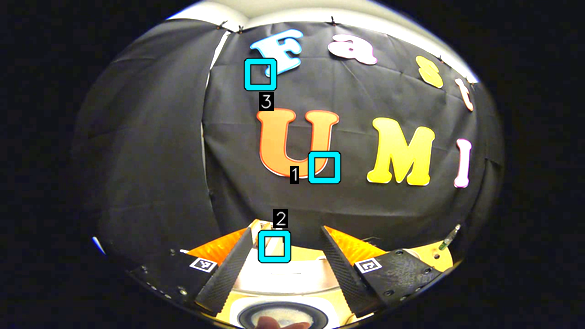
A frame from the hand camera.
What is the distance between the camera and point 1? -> 0.545 m
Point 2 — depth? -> 0.367 m
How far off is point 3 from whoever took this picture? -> 0.511 m
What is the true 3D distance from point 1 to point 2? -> 0.362 m
